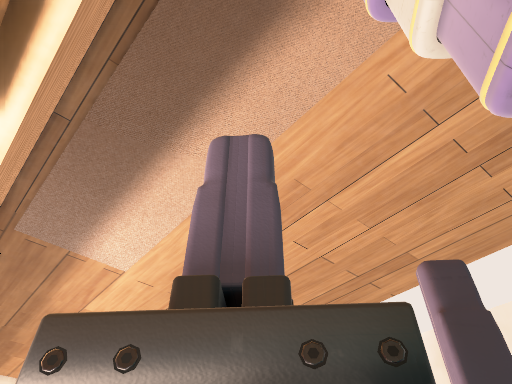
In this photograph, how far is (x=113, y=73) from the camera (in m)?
1.444

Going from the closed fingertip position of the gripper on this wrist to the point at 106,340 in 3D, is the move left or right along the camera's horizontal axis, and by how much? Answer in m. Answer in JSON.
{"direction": "left", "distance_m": 0.022}

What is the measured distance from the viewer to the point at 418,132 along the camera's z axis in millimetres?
1656

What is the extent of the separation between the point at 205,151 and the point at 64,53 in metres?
1.154

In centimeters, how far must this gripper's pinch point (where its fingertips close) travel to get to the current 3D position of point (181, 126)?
154.8

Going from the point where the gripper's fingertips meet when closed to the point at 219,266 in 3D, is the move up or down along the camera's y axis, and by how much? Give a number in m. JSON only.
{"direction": "down", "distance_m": 0.030}

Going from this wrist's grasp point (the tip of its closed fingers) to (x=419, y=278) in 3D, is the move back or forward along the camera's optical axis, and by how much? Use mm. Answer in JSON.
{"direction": "forward", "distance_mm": 22}

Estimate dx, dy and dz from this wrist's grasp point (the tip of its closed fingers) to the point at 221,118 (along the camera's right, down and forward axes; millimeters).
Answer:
(-139, -293, 1462)

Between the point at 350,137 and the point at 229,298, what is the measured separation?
5.458 ft

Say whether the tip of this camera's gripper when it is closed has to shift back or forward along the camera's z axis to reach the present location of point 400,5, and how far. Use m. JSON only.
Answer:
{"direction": "forward", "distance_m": 0.535}

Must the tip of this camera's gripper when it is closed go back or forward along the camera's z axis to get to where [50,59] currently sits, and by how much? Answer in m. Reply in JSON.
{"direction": "forward", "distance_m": 0.337}

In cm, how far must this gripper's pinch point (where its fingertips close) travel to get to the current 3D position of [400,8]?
66.9

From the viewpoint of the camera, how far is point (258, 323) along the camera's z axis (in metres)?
0.068

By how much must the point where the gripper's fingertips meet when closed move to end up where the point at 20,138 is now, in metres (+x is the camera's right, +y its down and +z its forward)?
(-0.414, -0.082, 0.550)

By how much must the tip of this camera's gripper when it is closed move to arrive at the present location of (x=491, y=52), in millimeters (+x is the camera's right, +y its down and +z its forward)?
(279, -150, 316)

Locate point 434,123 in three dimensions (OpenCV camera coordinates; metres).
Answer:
(0.757, -0.290, 1.621)

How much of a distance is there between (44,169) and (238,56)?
3.635 ft

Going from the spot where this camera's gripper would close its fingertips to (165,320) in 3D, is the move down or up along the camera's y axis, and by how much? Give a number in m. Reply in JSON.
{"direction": "down", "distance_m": 0.036}

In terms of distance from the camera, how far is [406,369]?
61 millimetres

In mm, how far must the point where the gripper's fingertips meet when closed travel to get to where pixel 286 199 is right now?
1851
